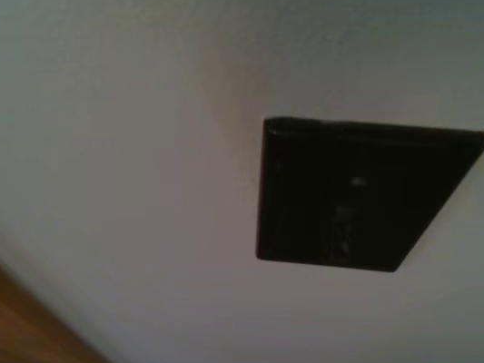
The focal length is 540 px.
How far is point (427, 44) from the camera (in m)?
0.138
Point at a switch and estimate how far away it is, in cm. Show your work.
Position in the image: (355, 197)
Opposite edges: (260, 189), (445, 202)
Apparent size = √((445 − 260)² + (202 − 189)²) = 185 px
Real size ≈ 6.8 cm
Depth = focal length × real size / apparent size = 540 × 6.8 / 185 = 19.8 cm
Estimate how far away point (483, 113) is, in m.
0.159
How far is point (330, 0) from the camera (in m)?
0.130
